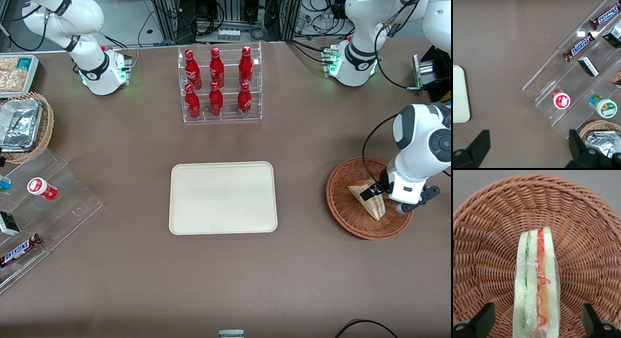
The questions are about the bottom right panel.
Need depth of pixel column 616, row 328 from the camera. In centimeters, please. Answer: 9.9 cm.
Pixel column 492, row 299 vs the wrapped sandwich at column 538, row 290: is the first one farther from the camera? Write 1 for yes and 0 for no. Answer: 1
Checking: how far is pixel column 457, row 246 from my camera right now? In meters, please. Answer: 0.236 m.
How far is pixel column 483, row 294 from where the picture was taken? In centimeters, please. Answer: 27.7 cm.
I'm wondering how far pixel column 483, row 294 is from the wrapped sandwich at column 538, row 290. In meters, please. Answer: 0.149 m.
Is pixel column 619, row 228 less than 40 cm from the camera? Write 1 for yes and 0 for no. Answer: 1
